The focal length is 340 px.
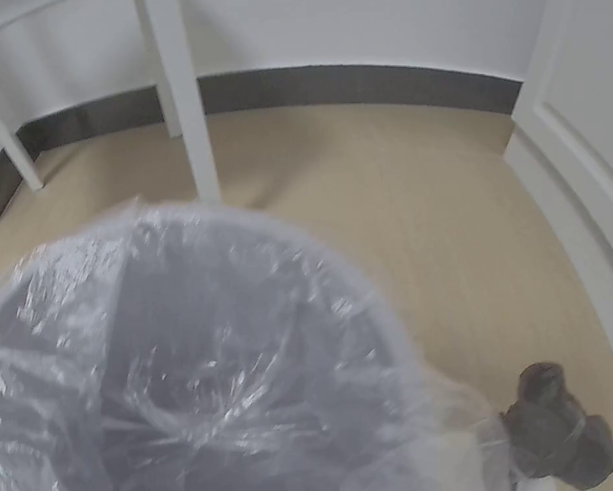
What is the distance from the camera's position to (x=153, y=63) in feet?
1.95

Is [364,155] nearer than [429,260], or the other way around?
[429,260]

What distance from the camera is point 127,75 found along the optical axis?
67.8 cm

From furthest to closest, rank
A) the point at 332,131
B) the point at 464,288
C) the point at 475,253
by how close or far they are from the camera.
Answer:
the point at 332,131, the point at 475,253, the point at 464,288

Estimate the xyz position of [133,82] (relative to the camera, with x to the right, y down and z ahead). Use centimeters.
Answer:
(-35.8, -38.5, 69.0)

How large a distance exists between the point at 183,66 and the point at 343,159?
1.277 feet

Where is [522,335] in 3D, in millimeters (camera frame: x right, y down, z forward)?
(291, 99, 417)

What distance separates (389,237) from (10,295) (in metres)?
0.47

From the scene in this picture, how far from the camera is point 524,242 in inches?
21.19

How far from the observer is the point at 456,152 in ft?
2.31

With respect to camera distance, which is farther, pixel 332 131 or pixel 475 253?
pixel 332 131

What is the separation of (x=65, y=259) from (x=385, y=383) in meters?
0.17

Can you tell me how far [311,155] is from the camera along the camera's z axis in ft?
2.17

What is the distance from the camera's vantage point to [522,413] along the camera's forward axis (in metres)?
0.22

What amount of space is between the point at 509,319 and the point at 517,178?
1.183 ft

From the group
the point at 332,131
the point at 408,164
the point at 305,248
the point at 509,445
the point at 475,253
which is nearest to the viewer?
the point at 305,248

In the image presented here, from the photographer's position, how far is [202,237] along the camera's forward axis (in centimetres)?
17.6

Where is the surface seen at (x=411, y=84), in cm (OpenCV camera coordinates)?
(25.2, -38.2, 80.7)

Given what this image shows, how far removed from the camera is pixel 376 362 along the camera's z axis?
0.13 metres

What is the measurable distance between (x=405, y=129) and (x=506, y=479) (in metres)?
0.68

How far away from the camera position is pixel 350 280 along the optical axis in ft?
0.49

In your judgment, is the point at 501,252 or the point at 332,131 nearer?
the point at 501,252

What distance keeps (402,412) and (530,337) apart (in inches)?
15.82
